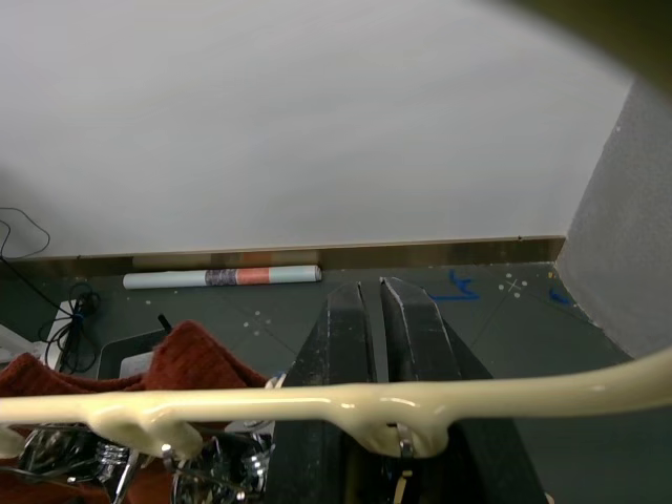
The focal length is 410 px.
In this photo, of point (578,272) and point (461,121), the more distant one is point (578,272).
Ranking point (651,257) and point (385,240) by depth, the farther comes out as point (385,240).
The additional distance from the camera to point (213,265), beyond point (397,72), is 464 millimeters.
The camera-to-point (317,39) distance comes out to 655 millimeters.
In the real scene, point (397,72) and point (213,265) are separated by 730 millimeters, point to point.
